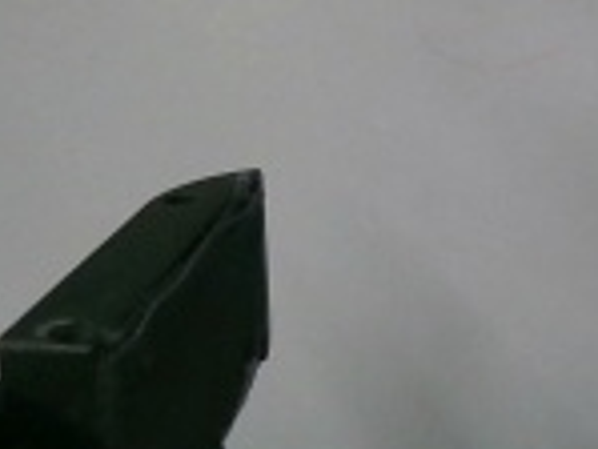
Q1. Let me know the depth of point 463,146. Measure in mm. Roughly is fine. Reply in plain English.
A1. Looks like 160 mm.

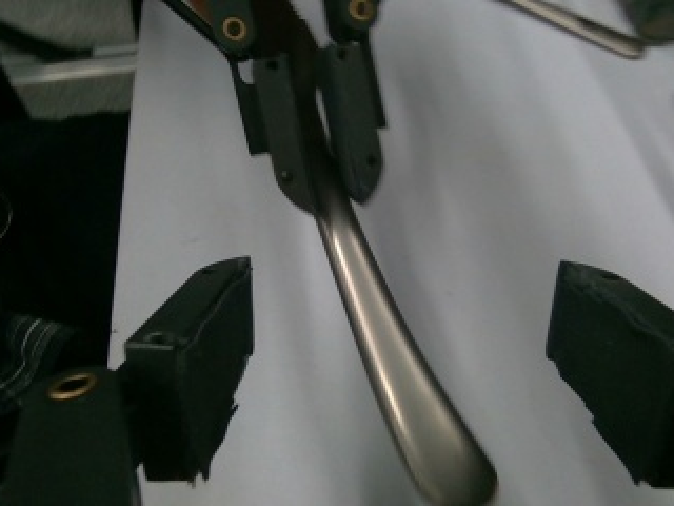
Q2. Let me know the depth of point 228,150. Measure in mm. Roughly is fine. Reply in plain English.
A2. Looks like 208 mm.

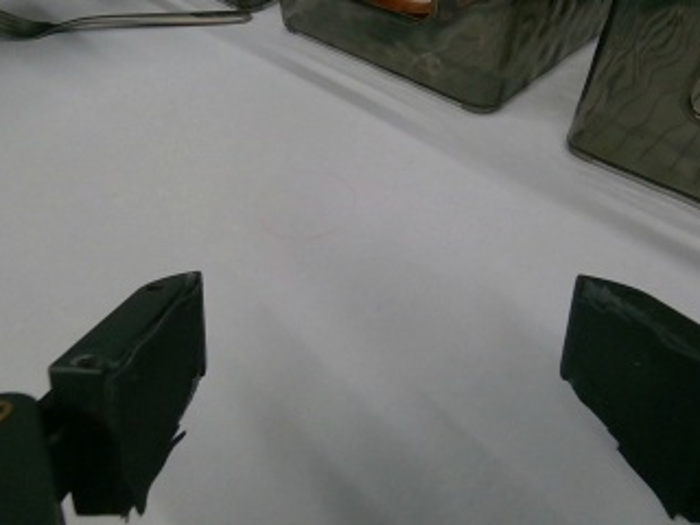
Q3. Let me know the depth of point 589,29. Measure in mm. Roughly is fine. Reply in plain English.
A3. Looks like 244 mm.

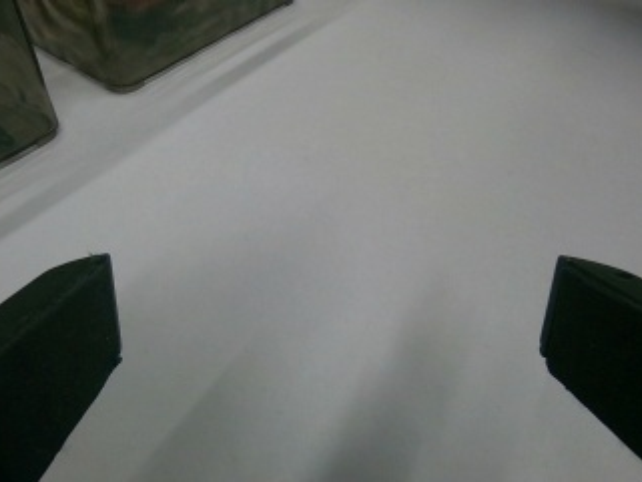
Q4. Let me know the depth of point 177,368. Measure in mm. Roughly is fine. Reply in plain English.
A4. Looks like 126 mm.

